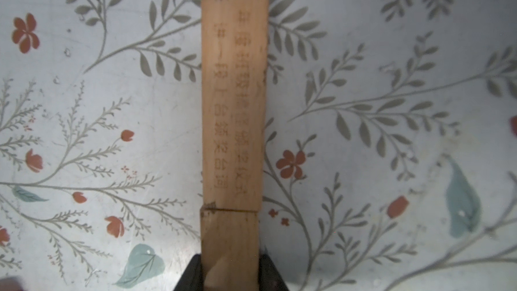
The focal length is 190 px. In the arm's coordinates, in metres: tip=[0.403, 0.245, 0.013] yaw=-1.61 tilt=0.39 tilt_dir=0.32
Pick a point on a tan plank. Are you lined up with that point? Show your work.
Tan plank: pixel (229, 240)
Going straight down, the gripper lands at: (233, 266)
Gap right in the picture ≈ 0.000 m
Gap up in the picture ≈ 0.019 m
Picture right, in the arm's axes = (cos(yaw), sin(yaw)) = (cos(-1.61), sin(-1.61)) = (-0.039, -0.999)
Picture up, in the arm's axes = (-sin(yaw), cos(yaw)) = (0.999, -0.039)
Move = gap right × picture right + gap up × picture up = 0.000 × (-0.039, -0.999) + 0.019 × (0.999, -0.039) = (0.019, -0.001) m
Target = tip + move = (0.403, 0.245) + (0.019, -0.001) = (0.422, 0.244) m
Length of the move = √(0.019² + (-0.001)²) = 0.019 m
Lined up (within 0.02 m)? 0.019 < 0.02, so yes
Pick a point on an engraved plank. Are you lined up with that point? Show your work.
Engraved plank: pixel (234, 106)
Going straight down, the gripper lands at: (233, 266)
Gap right in the picture ≈ 0.002 m
Gap up in the picture ≈ 0.069 m
Picture right, in the arm's axes = (cos(yaw), sin(yaw)) = (cos(-1.61), sin(-1.61)) = (-0.039, -0.999)
Picture up, in the arm's axes = (-sin(yaw), cos(yaw)) = (0.999, -0.039)
Move = gap right × picture right + gap up × picture up = 0.002 × (-0.039, -0.999) + 0.069 × (0.999, -0.039) = (0.069, -0.005) m
Target = tip + move = (0.403, 0.245) + (0.069, -0.005) = (0.472, 0.240) m
Length of the move = √(0.069² + (-0.005)²) = 0.069 m
Lined up (within 0.02 m)? 0.069 ≥ 0.02, so no
